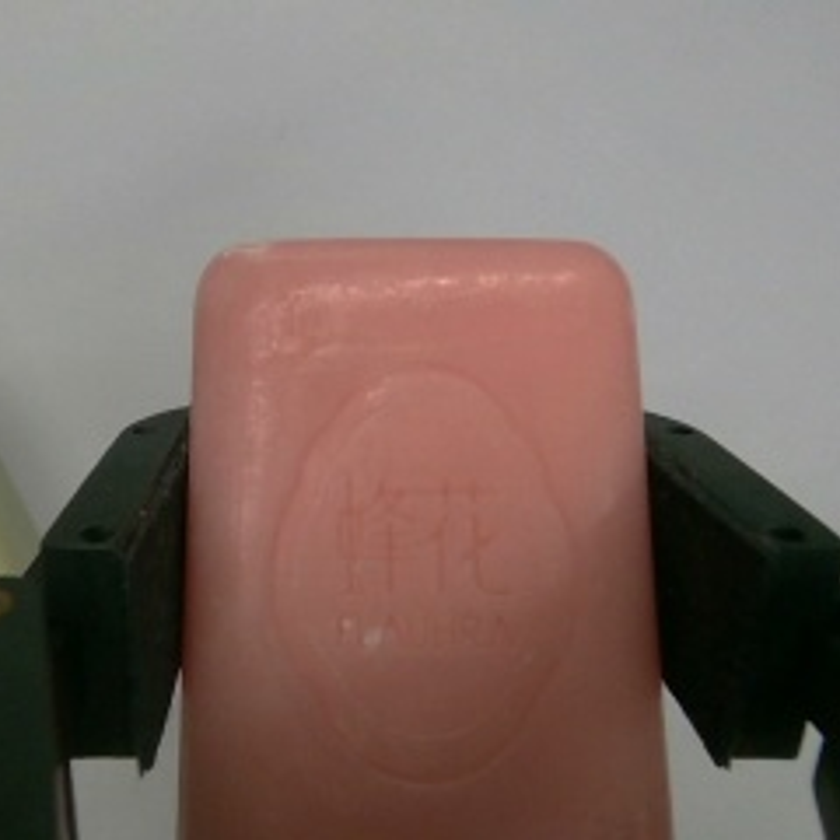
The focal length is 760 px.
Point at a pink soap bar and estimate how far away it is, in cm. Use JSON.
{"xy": [421, 687], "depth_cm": 7.6}
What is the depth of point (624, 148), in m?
0.231
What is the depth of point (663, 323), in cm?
20.7
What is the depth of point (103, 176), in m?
0.228
